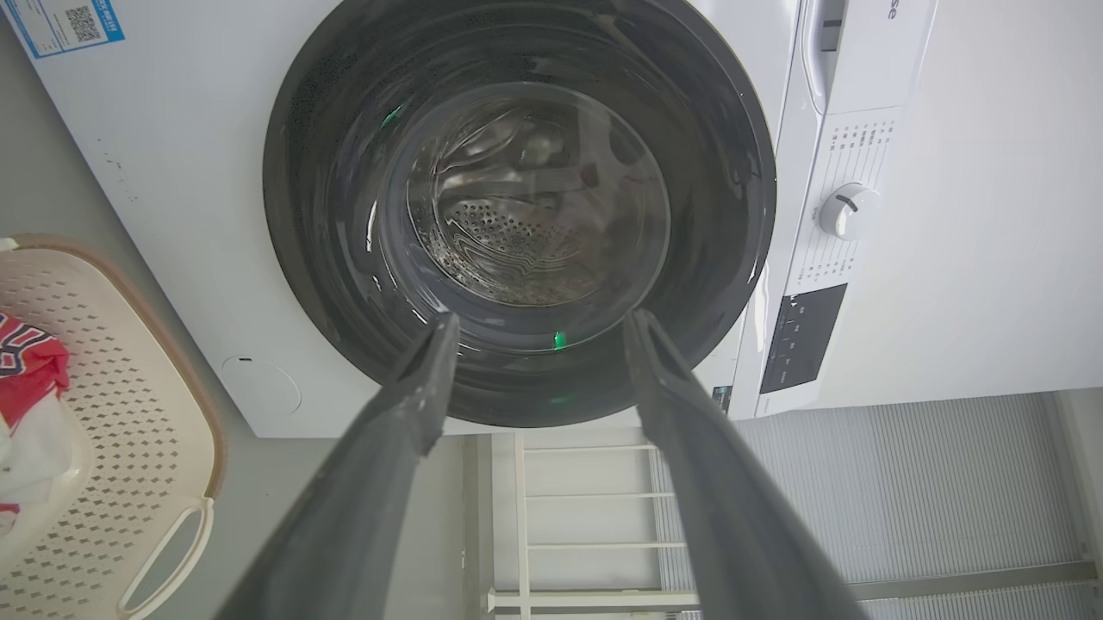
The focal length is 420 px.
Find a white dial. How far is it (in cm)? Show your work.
Location: (851, 207)
Opposite edges: (838, 237), (861, 185)
Size in pixels = √((861 - 838)² + (237 - 185)²) = 57 px
Real size ≈ 5.5 cm
Depth = focal length × real size / size in pixels = 420 × 5.5 / 57 = 40.5 cm
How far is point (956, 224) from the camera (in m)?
0.48
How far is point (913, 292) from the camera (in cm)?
53.9
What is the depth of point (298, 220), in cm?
41.7
